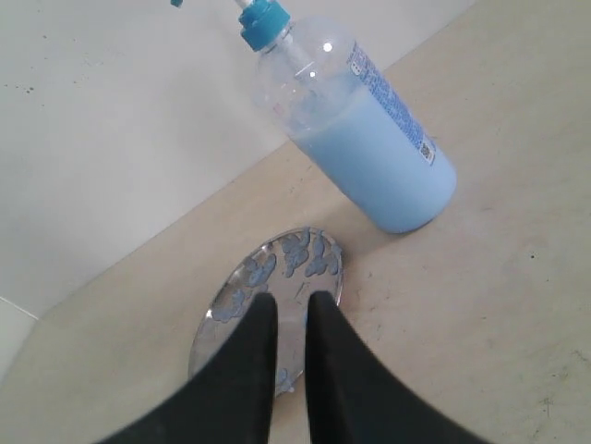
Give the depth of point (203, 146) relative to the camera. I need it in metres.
approx. 0.747 m
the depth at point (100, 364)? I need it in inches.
approx. 26.8 in
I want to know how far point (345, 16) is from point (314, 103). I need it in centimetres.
approx. 33.4 cm
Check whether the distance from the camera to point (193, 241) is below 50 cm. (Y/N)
N
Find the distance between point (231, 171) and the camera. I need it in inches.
approx. 30.6 in
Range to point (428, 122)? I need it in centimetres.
approx. 48.8 cm
